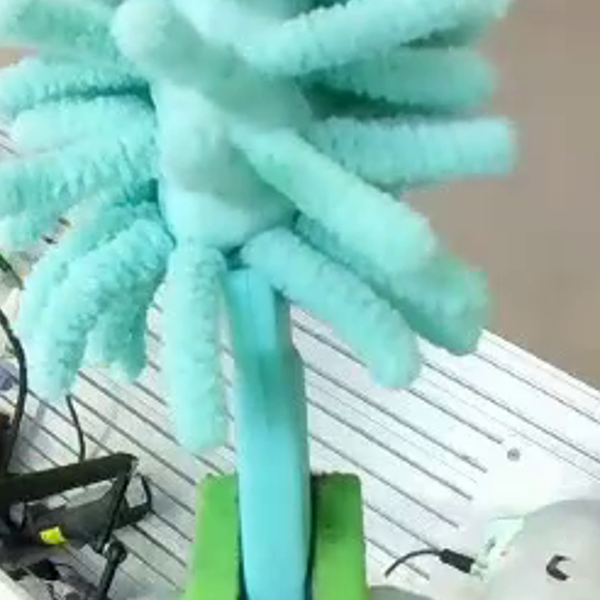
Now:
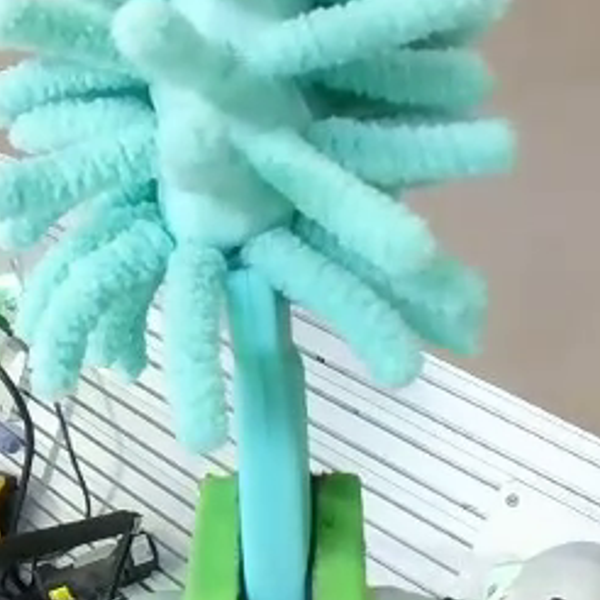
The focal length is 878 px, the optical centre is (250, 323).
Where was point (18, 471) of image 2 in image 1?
[10, 410]
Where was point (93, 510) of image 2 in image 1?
[87, 452]
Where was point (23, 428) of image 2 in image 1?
[16, 366]
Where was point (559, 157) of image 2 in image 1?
[580, 112]
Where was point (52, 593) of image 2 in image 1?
[43, 534]
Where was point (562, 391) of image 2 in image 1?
[573, 349]
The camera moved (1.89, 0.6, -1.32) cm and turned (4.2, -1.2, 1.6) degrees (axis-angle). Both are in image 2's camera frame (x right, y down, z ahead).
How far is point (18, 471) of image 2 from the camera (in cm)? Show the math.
In image 1: (10, 410)
Lens distortion: too large to triangulate
Estimated depth ≈ 106.3 cm
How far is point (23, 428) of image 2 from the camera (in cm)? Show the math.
In image 1: (16, 366)
Lens distortion: too large to triangulate
Estimated depth ≈ 105.4 cm
